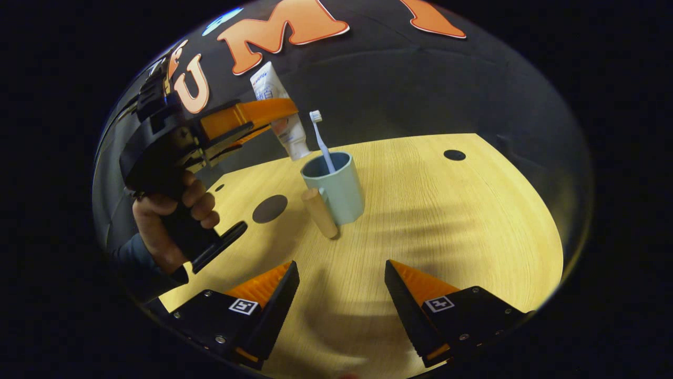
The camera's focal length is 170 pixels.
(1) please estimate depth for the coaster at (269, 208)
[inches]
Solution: 14.0 inches
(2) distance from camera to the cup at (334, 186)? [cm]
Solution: 21.3 centimeters
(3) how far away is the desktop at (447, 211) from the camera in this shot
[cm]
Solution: 21.0 centimeters
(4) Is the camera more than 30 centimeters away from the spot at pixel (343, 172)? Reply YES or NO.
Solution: NO
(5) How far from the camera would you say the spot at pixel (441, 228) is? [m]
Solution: 0.193 meters
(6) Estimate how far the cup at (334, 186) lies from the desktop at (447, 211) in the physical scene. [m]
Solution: 0.170 meters
